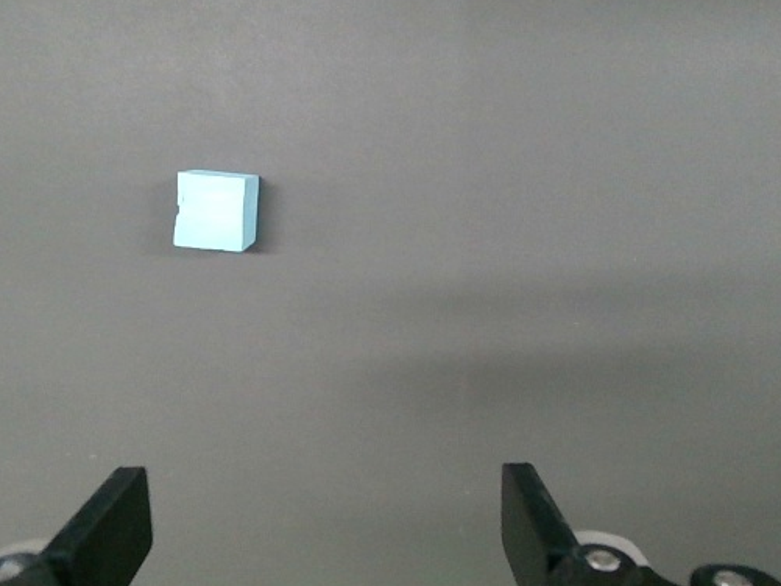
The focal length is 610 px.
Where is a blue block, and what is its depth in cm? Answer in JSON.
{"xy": [217, 200], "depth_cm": 50.0}
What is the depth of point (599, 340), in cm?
58.7
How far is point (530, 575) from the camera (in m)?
0.127
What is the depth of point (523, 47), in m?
0.530
